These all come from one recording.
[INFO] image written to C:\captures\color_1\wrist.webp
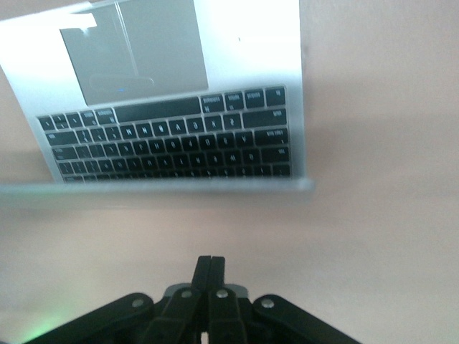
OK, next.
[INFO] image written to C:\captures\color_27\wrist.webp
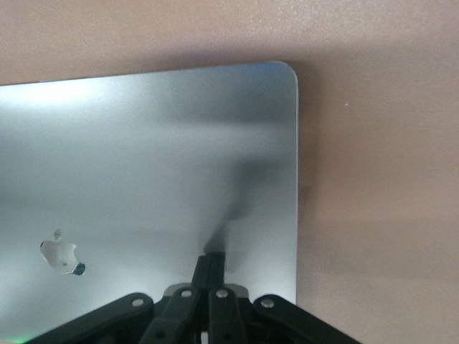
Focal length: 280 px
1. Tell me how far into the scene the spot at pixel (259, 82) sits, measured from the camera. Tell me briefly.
115 mm, roughly.
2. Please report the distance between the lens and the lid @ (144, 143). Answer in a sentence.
It's 138 mm away.
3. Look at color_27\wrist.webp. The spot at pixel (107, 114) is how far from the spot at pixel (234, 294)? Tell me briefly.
Around 102 mm, point to point.
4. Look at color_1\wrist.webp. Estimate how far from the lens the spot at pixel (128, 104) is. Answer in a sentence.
The spot at pixel (128, 104) sits about 279 mm away.
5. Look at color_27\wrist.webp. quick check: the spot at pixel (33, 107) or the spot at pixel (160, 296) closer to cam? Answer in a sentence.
I'd say the spot at pixel (33, 107).
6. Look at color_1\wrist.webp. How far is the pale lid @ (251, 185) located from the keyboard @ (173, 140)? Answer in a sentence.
That's roughly 94 mm.
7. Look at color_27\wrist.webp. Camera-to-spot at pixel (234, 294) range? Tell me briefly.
118 mm, roughly.
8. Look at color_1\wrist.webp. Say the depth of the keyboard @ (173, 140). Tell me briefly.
Looks like 286 mm.
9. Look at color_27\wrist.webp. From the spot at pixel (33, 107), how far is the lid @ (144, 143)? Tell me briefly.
About 60 mm, straight-line.
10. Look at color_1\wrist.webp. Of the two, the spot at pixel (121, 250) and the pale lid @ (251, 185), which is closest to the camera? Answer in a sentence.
It looks like the pale lid @ (251, 185) is nearer.
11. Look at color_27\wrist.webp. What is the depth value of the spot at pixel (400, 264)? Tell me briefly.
About 151 mm.
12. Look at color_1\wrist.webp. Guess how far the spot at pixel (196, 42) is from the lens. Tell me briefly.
Around 241 mm.
